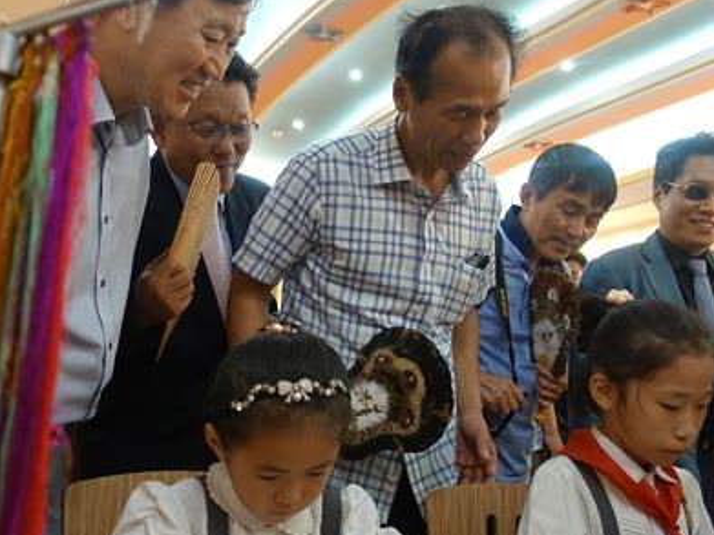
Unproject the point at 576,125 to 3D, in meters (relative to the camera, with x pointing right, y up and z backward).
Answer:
(2.00, 1.30, -7.42)

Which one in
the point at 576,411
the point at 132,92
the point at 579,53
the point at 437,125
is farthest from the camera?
the point at 579,53

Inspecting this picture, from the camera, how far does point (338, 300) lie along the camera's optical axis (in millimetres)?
1406

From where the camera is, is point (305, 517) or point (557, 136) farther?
point (557, 136)

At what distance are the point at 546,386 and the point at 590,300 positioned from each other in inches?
10.0

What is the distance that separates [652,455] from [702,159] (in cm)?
111

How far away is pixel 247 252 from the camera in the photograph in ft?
4.71

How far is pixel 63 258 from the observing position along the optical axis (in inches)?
17.4

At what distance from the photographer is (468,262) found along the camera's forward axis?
59.9 inches

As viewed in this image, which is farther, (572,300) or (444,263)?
(572,300)

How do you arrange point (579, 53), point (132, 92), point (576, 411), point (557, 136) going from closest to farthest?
point (132, 92)
point (576, 411)
point (579, 53)
point (557, 136)

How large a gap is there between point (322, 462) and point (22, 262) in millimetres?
687

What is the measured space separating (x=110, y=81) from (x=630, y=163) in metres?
8.35

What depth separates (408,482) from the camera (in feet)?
4.55

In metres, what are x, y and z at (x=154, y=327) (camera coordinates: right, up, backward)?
(-0.37, -0.11, -1.47)

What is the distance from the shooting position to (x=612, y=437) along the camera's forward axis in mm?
1338

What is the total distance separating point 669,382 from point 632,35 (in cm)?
525

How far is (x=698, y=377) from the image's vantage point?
1.30 meters

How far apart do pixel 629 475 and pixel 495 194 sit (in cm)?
60

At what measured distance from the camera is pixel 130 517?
3.43ft

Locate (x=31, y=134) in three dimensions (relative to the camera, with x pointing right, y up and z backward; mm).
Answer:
(-180, 74, -439)

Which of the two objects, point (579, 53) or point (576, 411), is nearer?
point (576, 411)

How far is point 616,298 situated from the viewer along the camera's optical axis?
189 centimetres
